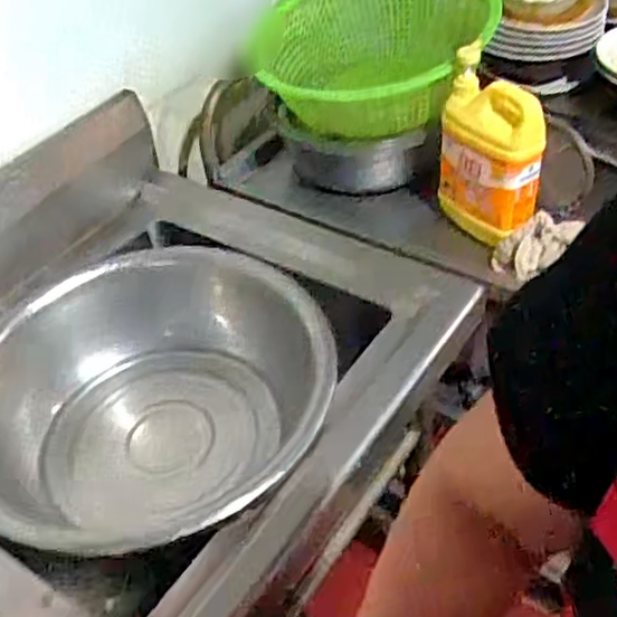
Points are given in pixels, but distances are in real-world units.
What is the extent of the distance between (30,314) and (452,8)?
83.9 centimetres

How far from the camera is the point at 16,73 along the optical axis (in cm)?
115.9

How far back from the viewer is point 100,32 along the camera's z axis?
1.22 meters

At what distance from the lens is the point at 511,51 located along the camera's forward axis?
48.19 inches

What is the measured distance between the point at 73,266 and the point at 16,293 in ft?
0.28

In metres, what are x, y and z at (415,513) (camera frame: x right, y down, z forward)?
(0.066, 0.127, 0.482)

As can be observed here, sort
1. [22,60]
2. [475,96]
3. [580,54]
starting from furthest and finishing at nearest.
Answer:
[580,54] → [22,60] → [475,96]

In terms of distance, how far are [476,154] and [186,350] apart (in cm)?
50.0

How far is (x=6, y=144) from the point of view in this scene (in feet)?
4.12

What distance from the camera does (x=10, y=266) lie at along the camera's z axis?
107.2 centimetres

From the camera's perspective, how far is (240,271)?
110.4 cm

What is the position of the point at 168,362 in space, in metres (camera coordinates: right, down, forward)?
(-0.205, 0.079, 1.137)

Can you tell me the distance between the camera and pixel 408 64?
132.3 cm

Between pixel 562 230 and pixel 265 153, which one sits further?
pixel 265 153

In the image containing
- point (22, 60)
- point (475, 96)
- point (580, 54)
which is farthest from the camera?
point (580, 54)

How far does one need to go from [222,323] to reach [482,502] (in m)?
0.68

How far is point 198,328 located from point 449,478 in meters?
0.73

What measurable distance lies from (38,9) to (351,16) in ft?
1.57

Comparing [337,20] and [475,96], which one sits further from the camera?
[337,20]

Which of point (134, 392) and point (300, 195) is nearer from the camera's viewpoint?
point (134, 392)

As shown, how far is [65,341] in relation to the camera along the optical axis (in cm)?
109.6

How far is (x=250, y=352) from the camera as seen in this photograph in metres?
1.11

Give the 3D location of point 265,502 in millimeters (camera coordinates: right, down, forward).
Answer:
(-44, 200, 806)
